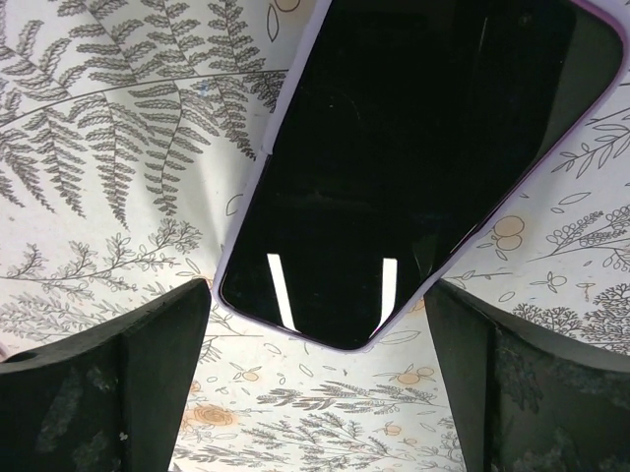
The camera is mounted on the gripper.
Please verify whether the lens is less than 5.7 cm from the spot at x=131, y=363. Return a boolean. false
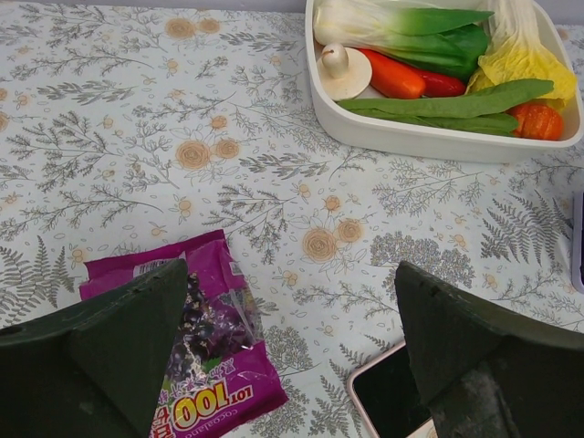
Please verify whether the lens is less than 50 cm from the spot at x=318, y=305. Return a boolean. true
